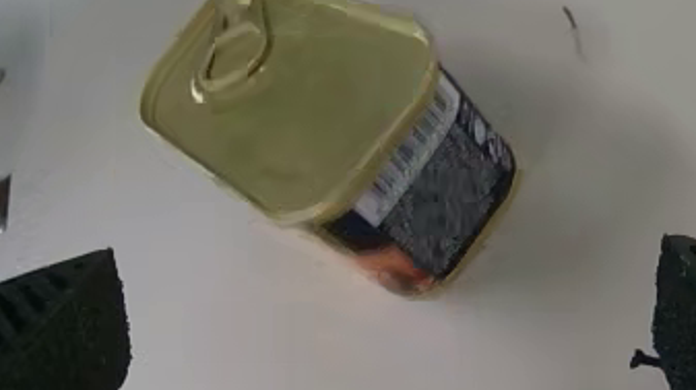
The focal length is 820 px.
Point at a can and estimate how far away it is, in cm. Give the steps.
Position in the image: (310, 98)
Edges: (271, 217), (414, 20)
Apparent size = sqrt((414 - 271)**2 + (217 - 20)**2) = 243 px
True size ~ 5.6 cm
Depth = focal length * true size / apparent size = 820 * 5.6 / 243 = 18.9 cm
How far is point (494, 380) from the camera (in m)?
0.191
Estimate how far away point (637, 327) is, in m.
0.179
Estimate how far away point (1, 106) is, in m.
0.421
